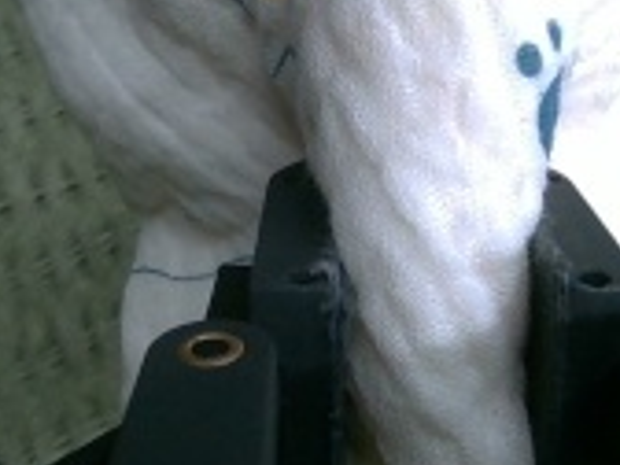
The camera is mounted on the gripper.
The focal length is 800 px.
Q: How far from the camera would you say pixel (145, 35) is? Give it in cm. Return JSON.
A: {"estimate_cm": 10.8}
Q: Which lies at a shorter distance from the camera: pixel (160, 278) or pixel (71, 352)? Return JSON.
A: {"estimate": "pixel (160, 278)"}
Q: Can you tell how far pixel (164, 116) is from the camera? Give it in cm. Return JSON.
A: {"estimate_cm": 11.0}
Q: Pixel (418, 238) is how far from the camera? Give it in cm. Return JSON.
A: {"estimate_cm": 8.2}
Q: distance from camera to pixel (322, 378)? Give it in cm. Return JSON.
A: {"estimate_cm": 7.9}
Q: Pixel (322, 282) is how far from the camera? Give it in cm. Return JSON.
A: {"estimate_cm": 7.8}
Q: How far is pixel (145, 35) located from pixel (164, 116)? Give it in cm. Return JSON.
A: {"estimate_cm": 1.1}
